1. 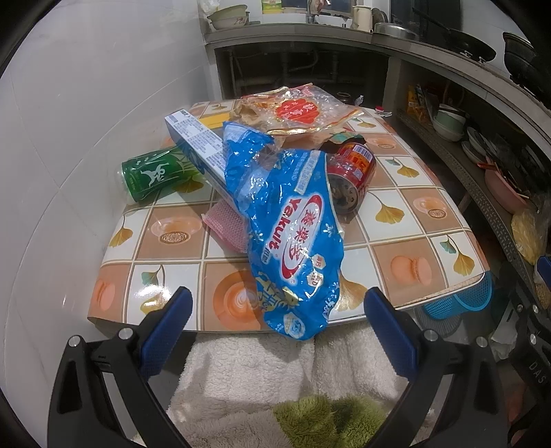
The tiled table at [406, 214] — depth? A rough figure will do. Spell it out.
twenty-six centimetres
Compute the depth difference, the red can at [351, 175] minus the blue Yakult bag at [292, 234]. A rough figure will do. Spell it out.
six centimetres
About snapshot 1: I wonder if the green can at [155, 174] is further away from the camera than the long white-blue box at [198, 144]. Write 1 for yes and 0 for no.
1
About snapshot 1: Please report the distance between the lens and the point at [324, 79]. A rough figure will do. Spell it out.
one hundred seventeen centimetres
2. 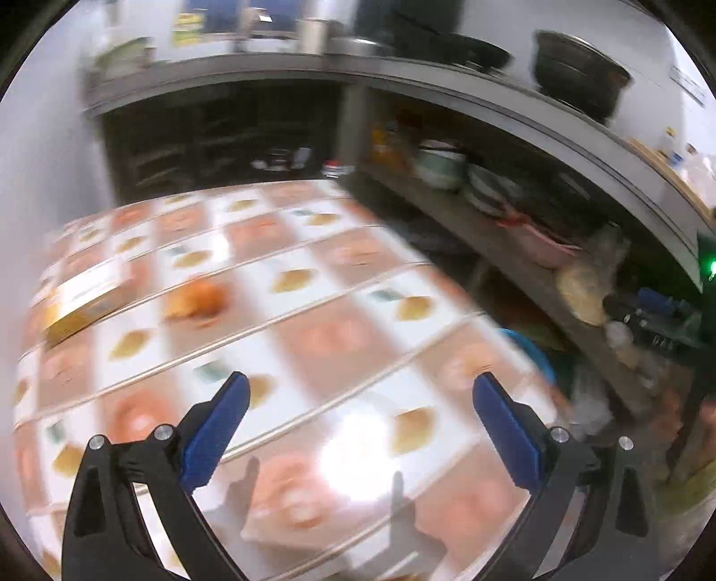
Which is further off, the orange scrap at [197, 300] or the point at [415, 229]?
the point at [415, 229]
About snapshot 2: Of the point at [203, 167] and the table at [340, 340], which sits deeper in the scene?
the point at [203, 167]
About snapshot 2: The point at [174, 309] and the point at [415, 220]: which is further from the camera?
the point at [415, 220]
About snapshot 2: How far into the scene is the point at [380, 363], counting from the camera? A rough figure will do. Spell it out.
twenty-four centimetres
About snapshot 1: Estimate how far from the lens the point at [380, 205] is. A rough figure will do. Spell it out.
twenty-eight centimetres
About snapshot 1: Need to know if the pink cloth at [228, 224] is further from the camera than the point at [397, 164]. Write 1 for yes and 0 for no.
0
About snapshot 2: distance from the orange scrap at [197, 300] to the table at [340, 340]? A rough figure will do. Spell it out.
sixteen centimetres
